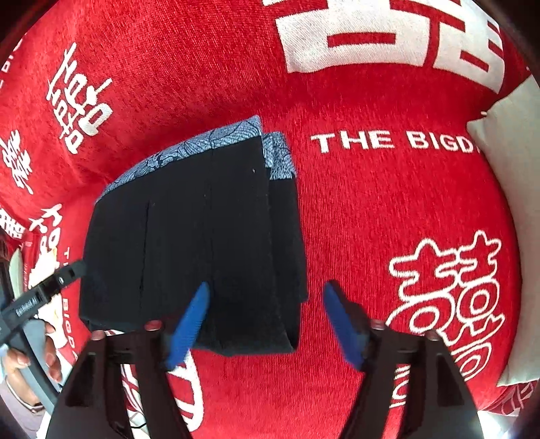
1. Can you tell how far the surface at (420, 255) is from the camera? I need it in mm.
It's roughly 160 millimeters from the lens.
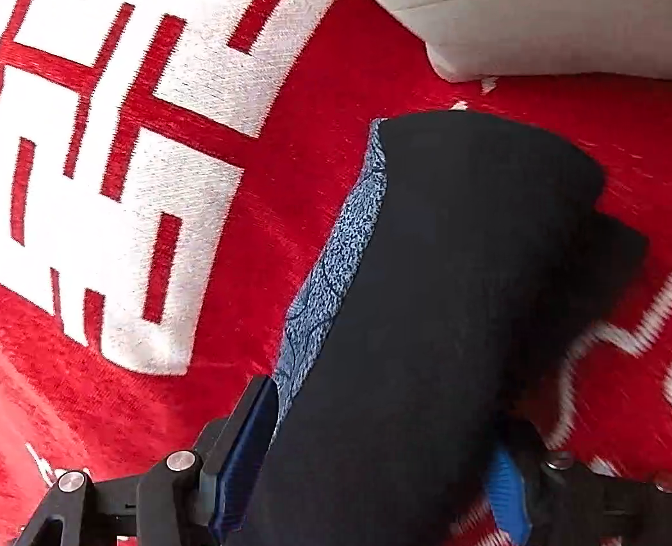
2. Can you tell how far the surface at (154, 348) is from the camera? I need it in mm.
It's roughly 277 millimeters from the lens.
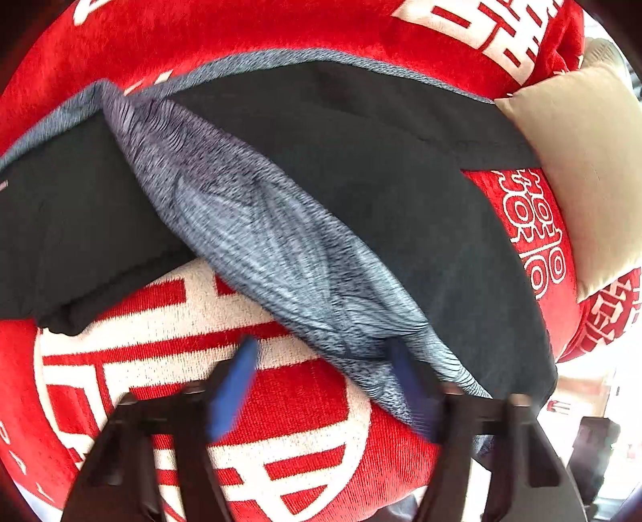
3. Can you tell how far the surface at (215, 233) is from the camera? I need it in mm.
It's roughly 98 millimeters from the lens.
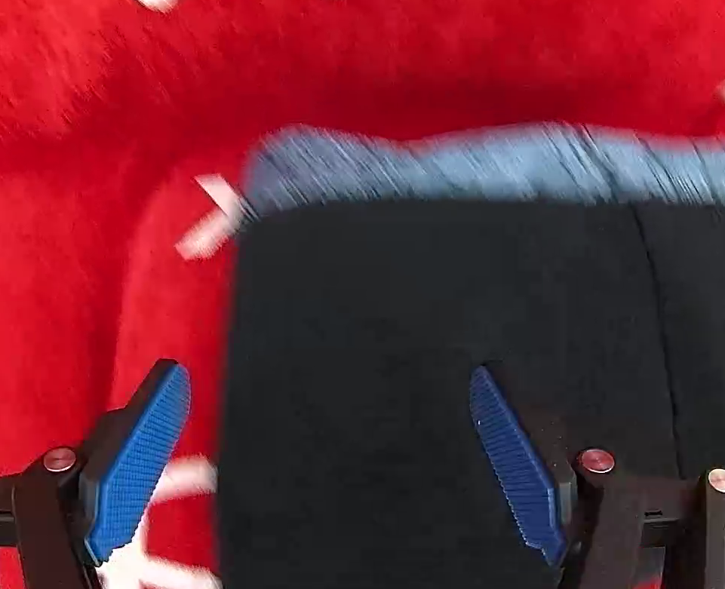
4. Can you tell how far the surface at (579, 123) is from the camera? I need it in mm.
It's roughly 251 millimeters from the lens.
